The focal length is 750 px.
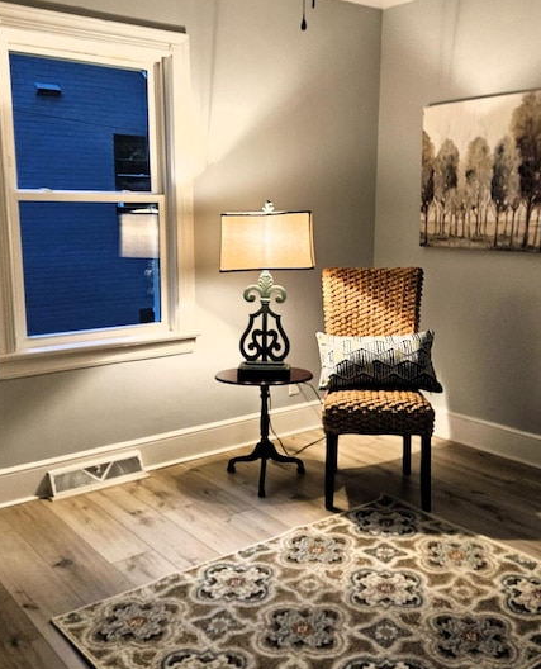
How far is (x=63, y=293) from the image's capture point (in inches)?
170

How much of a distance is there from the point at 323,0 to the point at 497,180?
140 cm

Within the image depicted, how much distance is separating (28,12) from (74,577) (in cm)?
230

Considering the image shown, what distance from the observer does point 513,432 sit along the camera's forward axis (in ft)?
13.1

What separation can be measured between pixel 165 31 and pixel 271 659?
112 inches

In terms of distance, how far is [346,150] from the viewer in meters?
4.51

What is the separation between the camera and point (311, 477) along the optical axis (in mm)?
3762

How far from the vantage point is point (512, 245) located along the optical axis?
391 centimetres

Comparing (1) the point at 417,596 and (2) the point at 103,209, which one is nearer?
(1) the point at 417,596

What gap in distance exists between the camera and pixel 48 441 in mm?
3504

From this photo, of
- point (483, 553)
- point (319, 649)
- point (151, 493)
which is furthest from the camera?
point (151, 493)

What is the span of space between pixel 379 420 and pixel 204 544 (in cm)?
91

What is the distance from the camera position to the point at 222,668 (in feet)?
7.09

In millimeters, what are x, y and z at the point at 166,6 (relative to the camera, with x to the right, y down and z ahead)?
(-491, -1545, 3667)

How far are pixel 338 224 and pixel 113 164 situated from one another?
55.3 inches

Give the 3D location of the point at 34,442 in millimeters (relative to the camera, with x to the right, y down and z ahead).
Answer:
(-1091, 503, 3459)

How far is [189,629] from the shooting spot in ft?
7.79

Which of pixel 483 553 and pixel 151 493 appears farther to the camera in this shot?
pixel 151 493

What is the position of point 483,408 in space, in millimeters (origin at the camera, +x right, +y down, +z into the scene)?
(1189, 415, 4158)

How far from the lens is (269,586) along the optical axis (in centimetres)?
264

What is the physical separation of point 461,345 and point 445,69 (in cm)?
152

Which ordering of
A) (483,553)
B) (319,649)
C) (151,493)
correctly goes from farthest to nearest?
(151,493) > (483,553) > (319,649)

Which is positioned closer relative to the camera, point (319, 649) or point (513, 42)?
point (319, 649)
